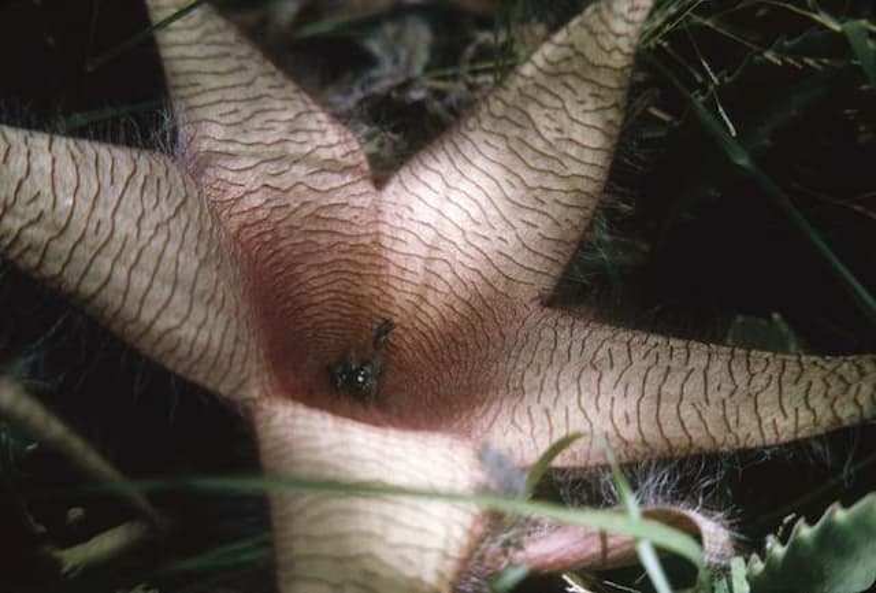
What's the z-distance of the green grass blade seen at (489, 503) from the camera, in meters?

0.352

